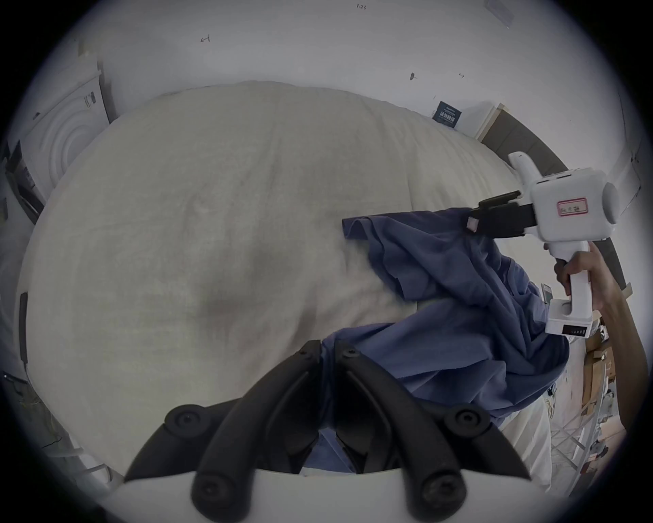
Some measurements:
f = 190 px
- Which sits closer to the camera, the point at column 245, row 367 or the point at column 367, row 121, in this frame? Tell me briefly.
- Looks like the point at column 245, row 367.
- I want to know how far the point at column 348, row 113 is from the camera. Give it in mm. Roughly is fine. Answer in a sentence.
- It's 415mm away.
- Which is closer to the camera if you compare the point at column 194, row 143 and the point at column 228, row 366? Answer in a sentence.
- The point at column 228, row 366 is in front.
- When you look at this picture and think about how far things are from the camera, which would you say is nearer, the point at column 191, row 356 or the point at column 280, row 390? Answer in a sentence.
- The point at column 280, row 390 is in front.
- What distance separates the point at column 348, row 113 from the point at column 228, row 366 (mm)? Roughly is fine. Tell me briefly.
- About 574mm, straight-line.
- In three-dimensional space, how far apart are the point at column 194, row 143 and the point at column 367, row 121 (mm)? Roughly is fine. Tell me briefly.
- Roughly 406mm.
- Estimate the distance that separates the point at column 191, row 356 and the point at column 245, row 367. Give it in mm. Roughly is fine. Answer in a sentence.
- That's roughly 50mm.
